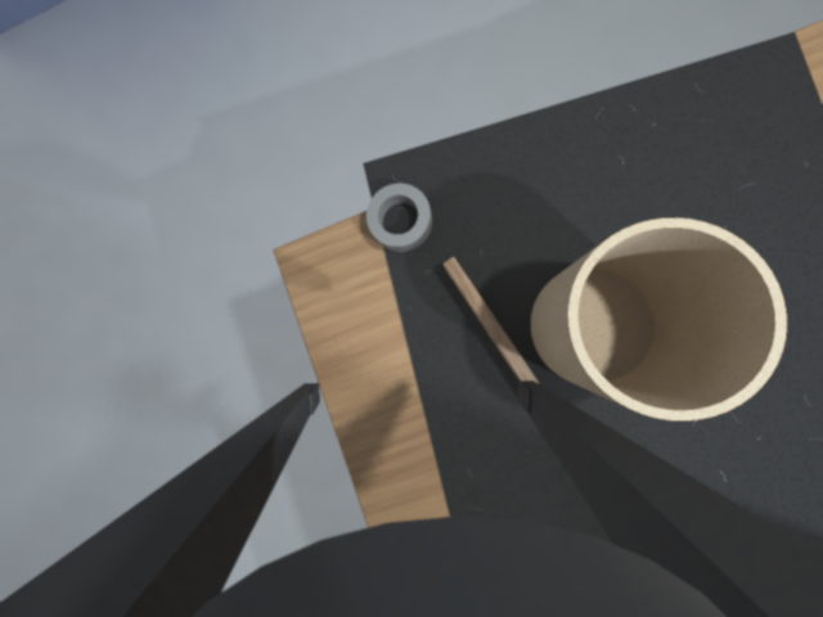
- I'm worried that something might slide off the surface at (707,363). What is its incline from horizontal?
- 89 deg.
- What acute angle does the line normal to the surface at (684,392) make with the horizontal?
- 1 deg.
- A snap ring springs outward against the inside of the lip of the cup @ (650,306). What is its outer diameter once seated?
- 88 millimetres.
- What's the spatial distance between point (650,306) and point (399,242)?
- 195 millimetres.
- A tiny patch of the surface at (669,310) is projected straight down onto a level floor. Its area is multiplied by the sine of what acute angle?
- 1 deg.
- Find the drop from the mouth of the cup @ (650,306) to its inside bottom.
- 112 millimetres.
